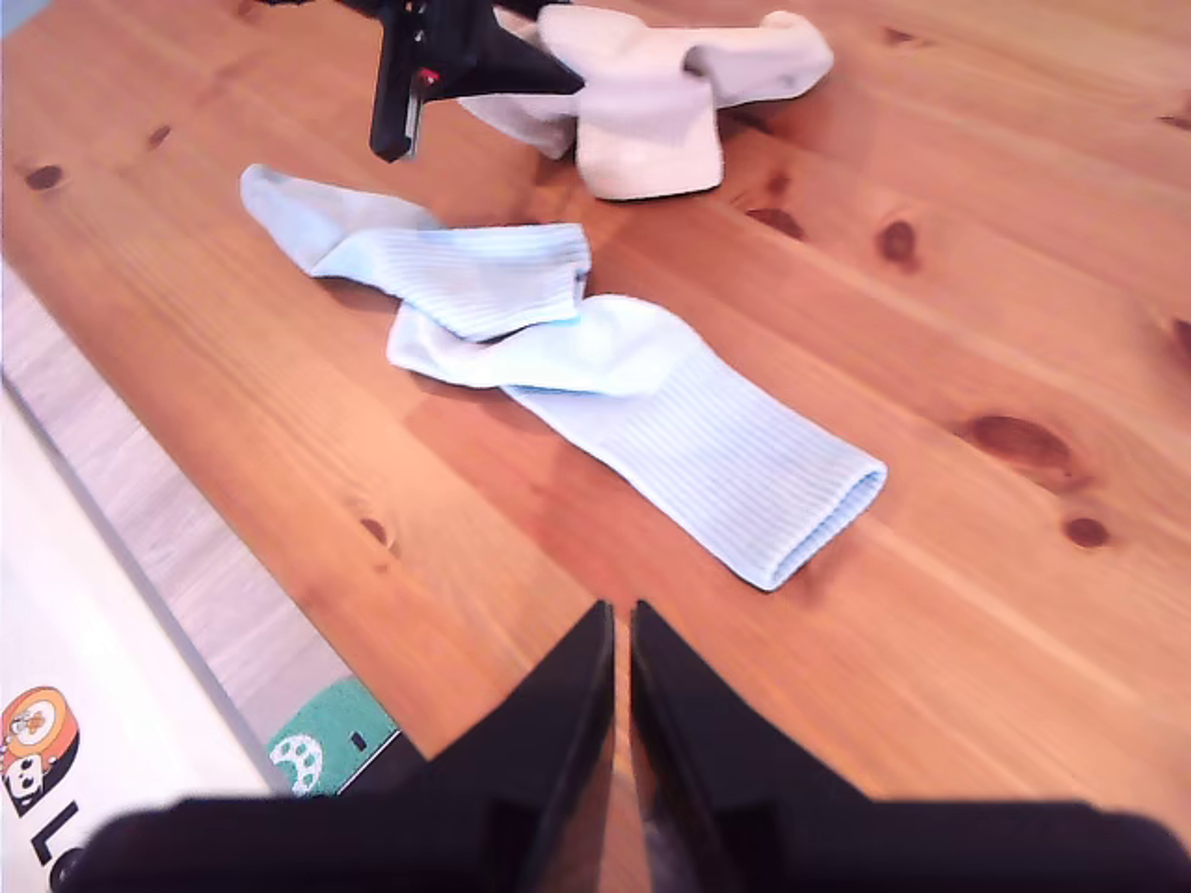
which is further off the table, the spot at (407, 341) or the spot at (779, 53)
spot at (779, 53)
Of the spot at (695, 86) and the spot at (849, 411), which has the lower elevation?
spot at (849, 411)
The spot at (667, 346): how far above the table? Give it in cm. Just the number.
1.7
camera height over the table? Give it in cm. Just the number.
30.7
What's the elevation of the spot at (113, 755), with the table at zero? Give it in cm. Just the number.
1.9
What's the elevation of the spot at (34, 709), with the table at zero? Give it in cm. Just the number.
1.9
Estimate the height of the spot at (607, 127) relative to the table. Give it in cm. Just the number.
2.7
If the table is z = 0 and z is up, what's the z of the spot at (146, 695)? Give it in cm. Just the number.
1.5
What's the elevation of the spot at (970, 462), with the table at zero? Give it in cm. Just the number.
0.0
